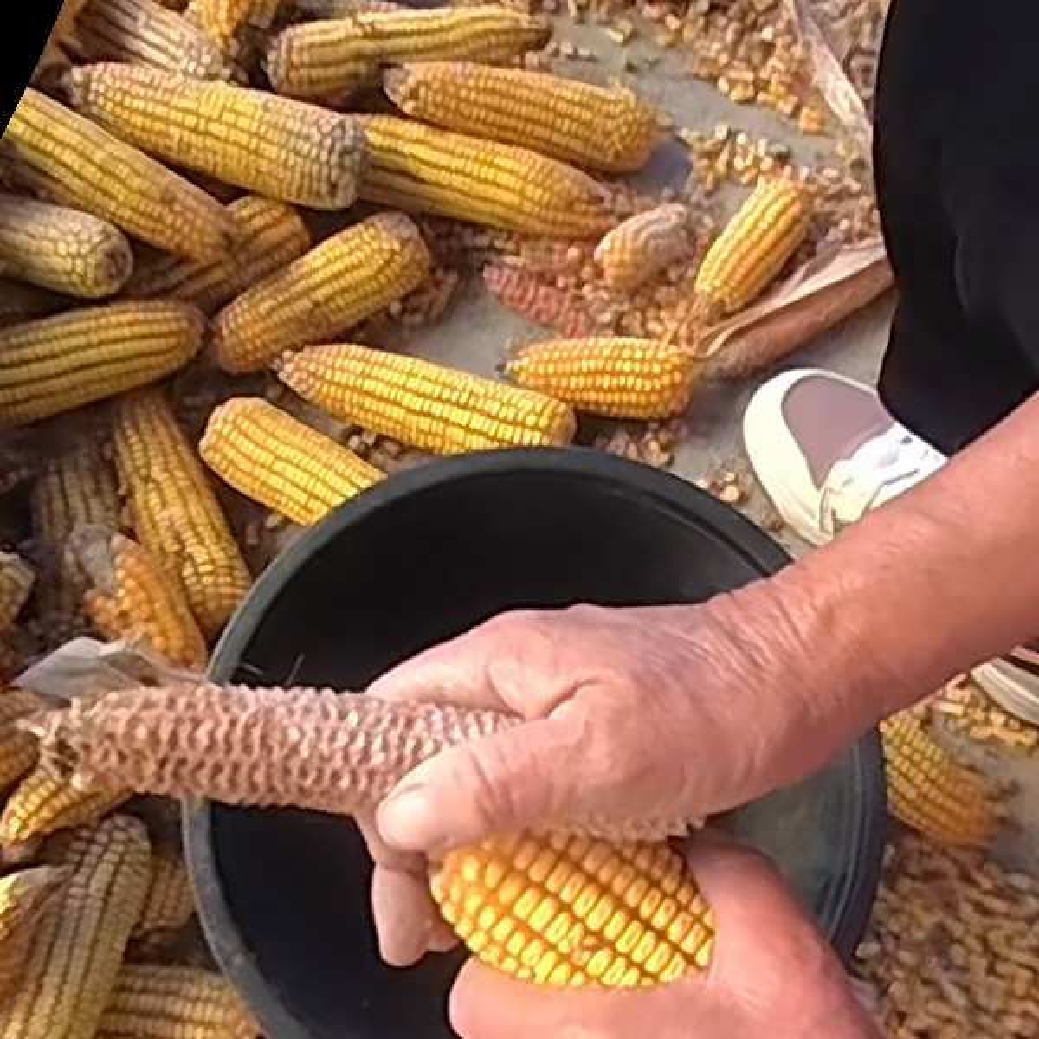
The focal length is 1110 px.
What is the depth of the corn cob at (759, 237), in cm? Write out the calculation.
Edge pixels: (800, 183), (703, 311)
Physical size ≈ 9.8 cm
Size in the image = √((800 − 703)² + (311 − 183)²) = 161 px
Distance = focal length × physical size ÷ size in the image = 1110 × 9.8 ÷ 161 = 67.6 cm
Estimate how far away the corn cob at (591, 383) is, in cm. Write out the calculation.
Edge pixels: (504, 367), (695, 384)
Physical size ≈ 11.3 cm
Size in the image = √((695 − 504)² + (384 − 367)²) = 192 px
Distance = focal length × physical size ÷ size in the image = 1110 × 11.3 ÷ 192 = 65.3 cm
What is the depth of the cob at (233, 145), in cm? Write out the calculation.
Edge pixels: (63, 85), (362, 172)
Physical size ≈ 18.2 cm
Size in the image = √((362 − 63)² + (172 − 85)²) = 311 px
Distance = focal length × physical size ÷ size in the image = 1110 × 18.2 ÷ 311 = 65.0 cm
